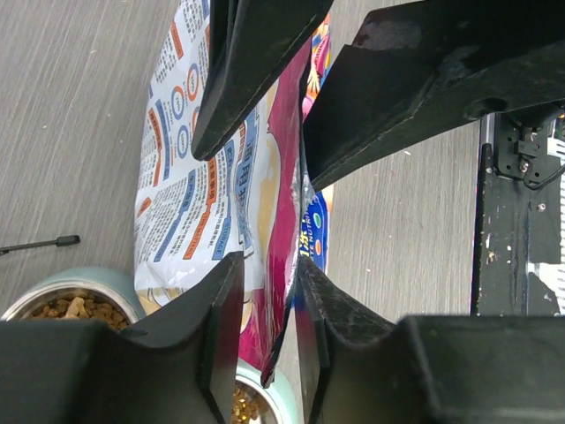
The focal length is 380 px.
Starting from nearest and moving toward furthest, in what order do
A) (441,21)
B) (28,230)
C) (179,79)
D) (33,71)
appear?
(441,21)
(179,79)
(28,230)
(33,71)

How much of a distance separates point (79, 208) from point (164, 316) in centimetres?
37.9

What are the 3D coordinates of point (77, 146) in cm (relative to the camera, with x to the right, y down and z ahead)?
(-23.1, -7.4, 42.1)

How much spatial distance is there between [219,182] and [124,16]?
363mm

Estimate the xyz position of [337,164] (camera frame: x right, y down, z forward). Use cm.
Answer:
(1.8, -1.5, 12.2)

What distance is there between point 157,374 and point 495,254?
19.81 inches

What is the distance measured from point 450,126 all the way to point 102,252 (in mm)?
384

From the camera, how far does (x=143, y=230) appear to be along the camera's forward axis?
284 millimetres

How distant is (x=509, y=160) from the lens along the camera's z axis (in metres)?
0.49

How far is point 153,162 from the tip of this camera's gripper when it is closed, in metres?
0.22

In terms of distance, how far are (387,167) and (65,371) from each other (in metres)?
0.47

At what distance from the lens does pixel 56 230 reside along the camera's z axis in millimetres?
397

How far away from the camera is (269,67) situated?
0.09 meters

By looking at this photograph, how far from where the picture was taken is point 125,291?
1.158ft

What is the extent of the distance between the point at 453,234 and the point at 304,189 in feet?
1.33

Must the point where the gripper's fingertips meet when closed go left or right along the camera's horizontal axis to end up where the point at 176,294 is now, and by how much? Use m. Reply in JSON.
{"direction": "left", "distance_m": 0.057}

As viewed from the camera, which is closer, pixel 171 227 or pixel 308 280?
pixel 308 280

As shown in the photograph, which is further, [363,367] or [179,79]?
[179,79]

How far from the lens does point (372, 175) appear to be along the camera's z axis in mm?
470

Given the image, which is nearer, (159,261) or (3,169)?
(159,261)

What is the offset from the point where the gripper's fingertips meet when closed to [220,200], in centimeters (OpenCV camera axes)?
(-3.0, -2.5, 7.4)

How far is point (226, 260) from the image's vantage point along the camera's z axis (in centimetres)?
13.3

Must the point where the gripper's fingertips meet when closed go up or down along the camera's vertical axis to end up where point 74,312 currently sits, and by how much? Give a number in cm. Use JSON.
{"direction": "down", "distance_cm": 7.4}

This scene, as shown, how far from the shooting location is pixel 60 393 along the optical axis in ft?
0.10

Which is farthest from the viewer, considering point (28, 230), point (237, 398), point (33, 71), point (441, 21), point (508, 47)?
point (33, 71)

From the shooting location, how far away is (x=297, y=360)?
40.5cm

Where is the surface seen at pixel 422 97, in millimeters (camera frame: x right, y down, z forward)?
(35, -29, 96)
